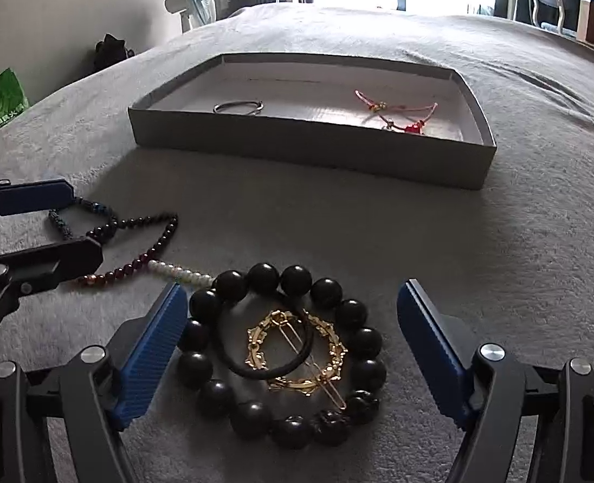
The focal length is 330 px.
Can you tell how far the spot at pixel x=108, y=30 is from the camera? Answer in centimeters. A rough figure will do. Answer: 125 centimeters
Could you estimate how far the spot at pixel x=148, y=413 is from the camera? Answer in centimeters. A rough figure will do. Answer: 10 centimeters
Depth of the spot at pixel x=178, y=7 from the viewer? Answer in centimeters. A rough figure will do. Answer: 144 centimeters
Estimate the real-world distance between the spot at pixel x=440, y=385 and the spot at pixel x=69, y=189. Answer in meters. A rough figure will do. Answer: 0.22 meters
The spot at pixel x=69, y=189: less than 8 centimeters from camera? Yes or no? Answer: no
